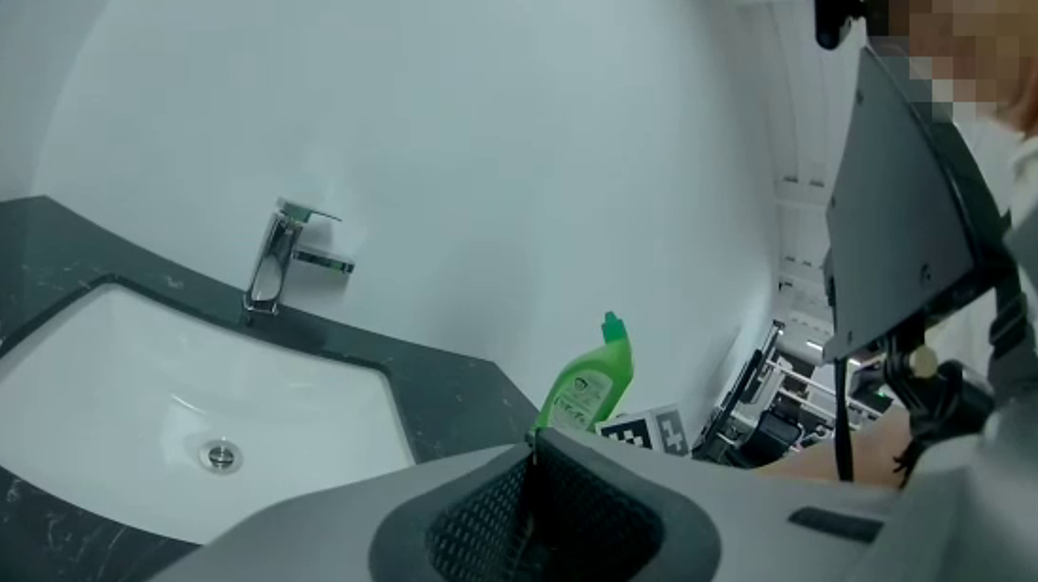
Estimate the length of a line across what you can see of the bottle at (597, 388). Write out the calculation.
True span ≈ 8.0 cm
Edge pixels: (568, 365), (617, 403)
Span in pixels = sqrt((617 - 568)^2 + (403 - 365)^2) = 62 px
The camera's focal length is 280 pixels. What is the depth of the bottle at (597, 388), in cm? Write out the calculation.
Distance = focal length * true span / span in pixels = 280 * 8.0 / 62 = 36.1 cm
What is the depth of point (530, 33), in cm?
46.9
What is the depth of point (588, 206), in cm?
72.4
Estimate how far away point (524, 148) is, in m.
0.565
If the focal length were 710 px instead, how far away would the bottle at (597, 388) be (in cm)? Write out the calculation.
Distance = focal length * true span / span in pixels = 710 * 8.0 / 62 = 91.6 cm
